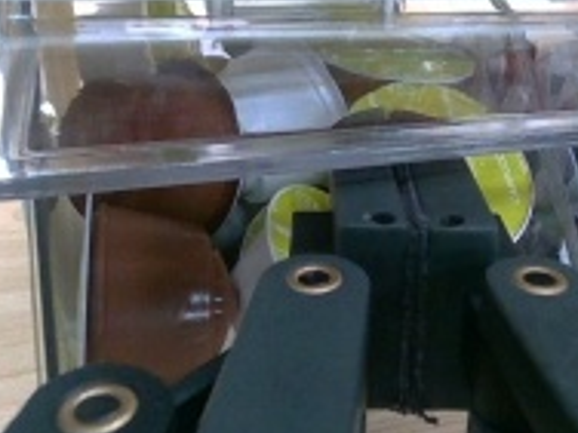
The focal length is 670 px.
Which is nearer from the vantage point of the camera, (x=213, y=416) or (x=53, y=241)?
(x=213, y=416)

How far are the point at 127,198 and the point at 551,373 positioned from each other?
0.402ft

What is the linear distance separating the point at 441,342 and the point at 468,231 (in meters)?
0.015

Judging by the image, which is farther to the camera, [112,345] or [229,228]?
[229,228]

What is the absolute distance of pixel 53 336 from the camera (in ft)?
0.413

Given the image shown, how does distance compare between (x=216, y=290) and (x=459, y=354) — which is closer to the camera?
(x=459, y=354)

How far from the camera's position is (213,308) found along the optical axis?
0.511ft

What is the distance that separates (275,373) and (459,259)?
3.4cm

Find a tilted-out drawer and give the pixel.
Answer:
(431, 121)

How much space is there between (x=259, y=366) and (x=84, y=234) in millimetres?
93

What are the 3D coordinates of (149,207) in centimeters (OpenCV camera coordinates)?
(-3.4, -0.2, 16.6)

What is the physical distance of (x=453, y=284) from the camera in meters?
0.087

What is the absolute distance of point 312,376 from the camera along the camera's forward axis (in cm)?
6.3

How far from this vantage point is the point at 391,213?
9.1 cm

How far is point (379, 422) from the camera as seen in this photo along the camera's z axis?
0.223 meters

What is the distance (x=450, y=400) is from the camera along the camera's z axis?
90 mm

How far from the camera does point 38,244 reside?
14.1cm

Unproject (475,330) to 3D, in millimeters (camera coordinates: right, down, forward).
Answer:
(24, 14, 84)
